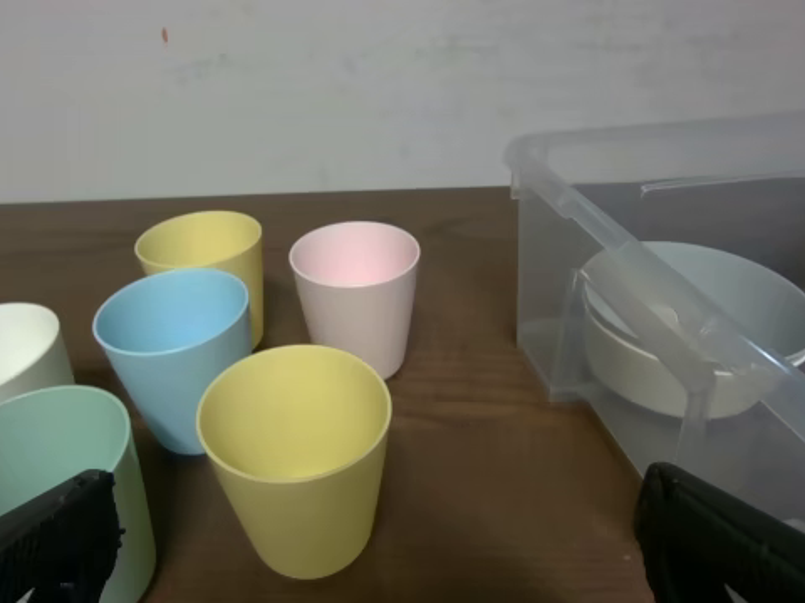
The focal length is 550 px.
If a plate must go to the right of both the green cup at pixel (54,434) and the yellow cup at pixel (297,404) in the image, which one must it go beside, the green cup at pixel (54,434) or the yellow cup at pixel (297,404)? The yellow cup
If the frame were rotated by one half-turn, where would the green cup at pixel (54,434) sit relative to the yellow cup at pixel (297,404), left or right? Right
